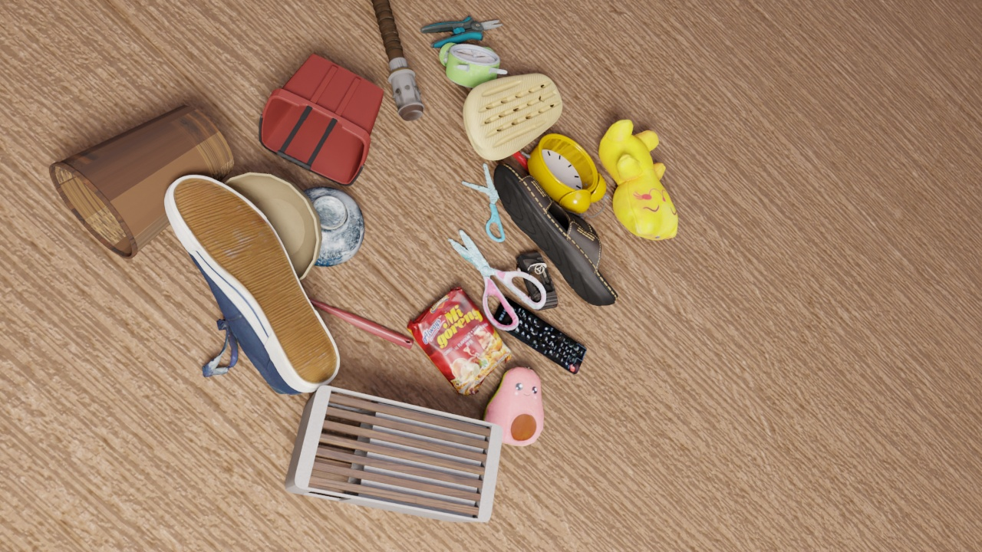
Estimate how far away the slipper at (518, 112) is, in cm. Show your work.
Edge pixels: (463, 111), (562, 111)
Actual span across the view ≈ 15.4 cm
Span in pixels = 562 - 463 = 99 px
Focal length ≈ 700 px
Depth = focal length * actual span / span in pixels = 700 * 15.4 / 99 = 108.9 cm
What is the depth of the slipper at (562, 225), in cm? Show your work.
Edge pixels: (499, 163), (617, 297)
Actual span across the view ≈ 26.5 cm
Span in pixels = sqrt((617 - 499)^2 + (297 - 163)^2) = 179 px
Depth = focal length * actual span / span in pixels = 700 * 26.5 / 179 = 103.6 cm
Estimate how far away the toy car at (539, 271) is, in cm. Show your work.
Edge pixels: (526, 251), (549, 308)
Actual span across the view ≈ 9.2 cm
Span in pixels = sqrt((549 - 526)^2 + (308 - 251)^2) = 61 px
Depth = focal length * actual span / span in pixels = 700 * 9.2 / 61 = 105.6 cm
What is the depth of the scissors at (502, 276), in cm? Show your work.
Edge pixels: (448, 239), (518, 326)
Actual span across the view ≈ 16.1 cm
Span in pixels = sqrt((518 - 448)^2 + (326 - 239)^2) = 112 px
Depth = focal length * actual span / span in pixels = 700 * 16.1 / 112 = 100.6 cm
